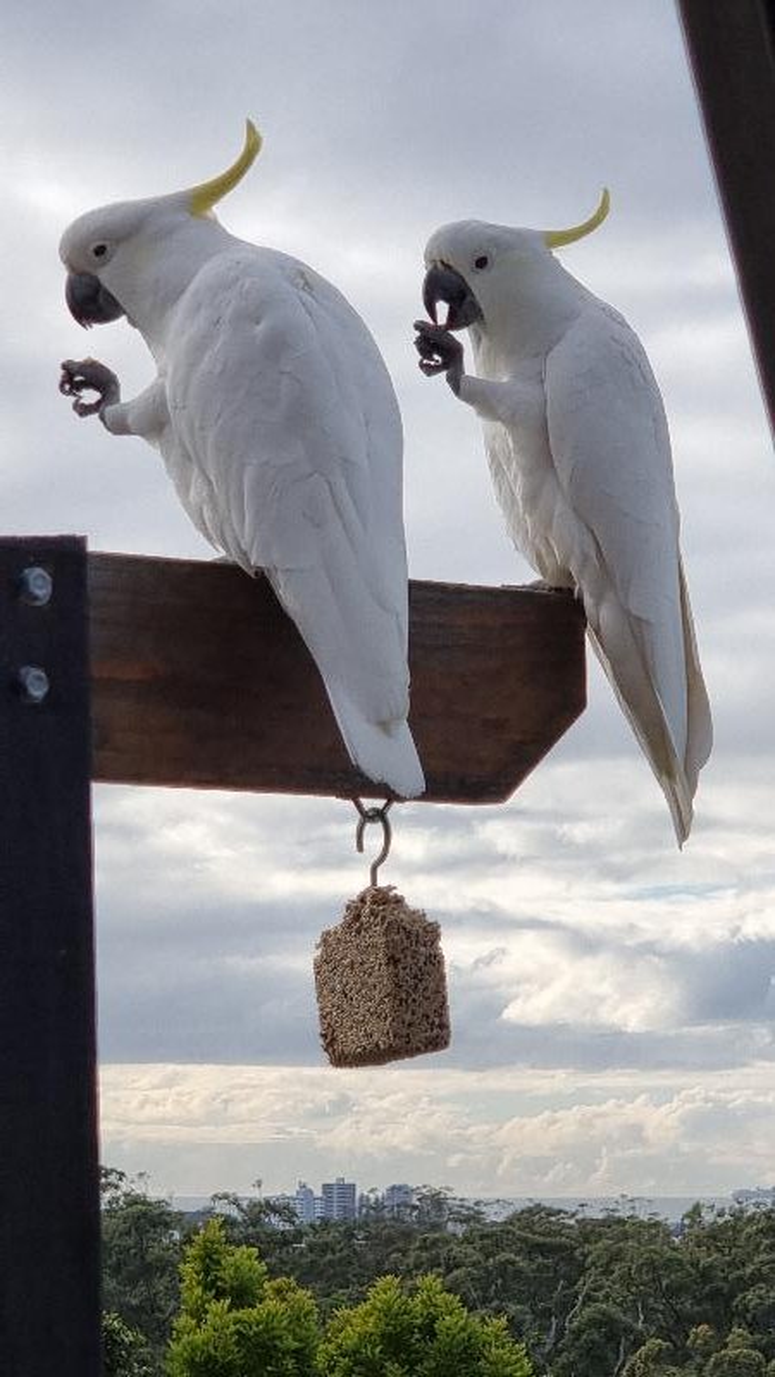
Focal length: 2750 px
Q: How far are the wire loop near column 386, row 833 and the weathered wooden plank near column 272, row 703 from each other in metres?
A: 0.11m
Q: I'm wondering how far pixel column 491, row 291 is from the white cockatoo near column 267, row 436. Report lengths in metres.
A: 0.44m
Q: Would you say the white cockatoo near column 267, row 436 lies more than 4m from where the camera is? Answer yes or no.
A: no
